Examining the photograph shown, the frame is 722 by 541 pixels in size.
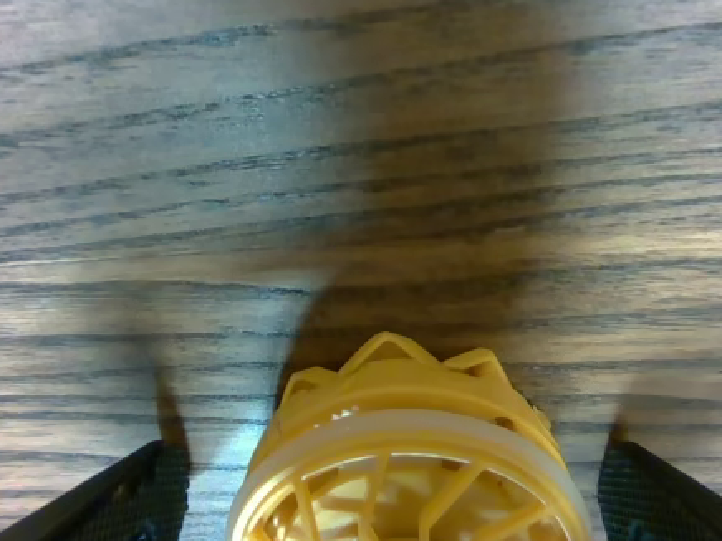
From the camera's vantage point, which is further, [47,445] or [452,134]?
[47,445]

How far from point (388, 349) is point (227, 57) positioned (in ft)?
0.157

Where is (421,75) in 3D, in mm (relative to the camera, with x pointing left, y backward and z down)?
(-8, -71, -26)

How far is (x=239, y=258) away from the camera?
0.083 metres

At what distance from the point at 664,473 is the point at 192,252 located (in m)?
0.077

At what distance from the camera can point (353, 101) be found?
73 millimetres

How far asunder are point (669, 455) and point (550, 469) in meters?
0.041

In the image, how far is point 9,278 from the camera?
8.6 cm

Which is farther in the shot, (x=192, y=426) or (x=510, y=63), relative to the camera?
(x=192, y=426)

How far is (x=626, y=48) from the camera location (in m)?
0.068

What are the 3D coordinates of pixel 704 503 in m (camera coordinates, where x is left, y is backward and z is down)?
(-0.045, -0.067, 0.030)

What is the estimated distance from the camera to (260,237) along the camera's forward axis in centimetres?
8.2

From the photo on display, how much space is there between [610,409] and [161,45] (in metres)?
0.089

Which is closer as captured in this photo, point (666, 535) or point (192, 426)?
point (666, 535)

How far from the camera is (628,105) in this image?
0.233 ft

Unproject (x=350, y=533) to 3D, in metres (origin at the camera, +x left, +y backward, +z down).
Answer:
(0.001, -0.070, 0.035)

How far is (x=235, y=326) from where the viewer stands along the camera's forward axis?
8.8 cm

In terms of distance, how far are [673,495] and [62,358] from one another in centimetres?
9.6

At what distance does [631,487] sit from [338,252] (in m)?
0.059

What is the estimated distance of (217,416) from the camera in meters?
0.095

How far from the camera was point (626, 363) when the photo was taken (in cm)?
8.7
